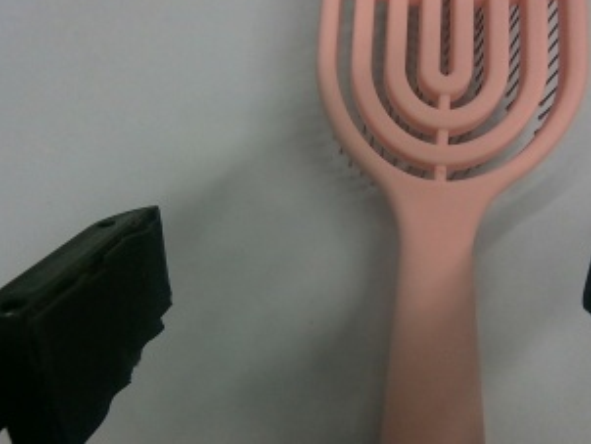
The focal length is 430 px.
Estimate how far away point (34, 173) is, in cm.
15.6
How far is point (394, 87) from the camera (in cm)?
11.7
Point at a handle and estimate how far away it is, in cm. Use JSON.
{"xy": [433, 415], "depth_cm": 10.2}
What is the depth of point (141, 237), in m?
0.08
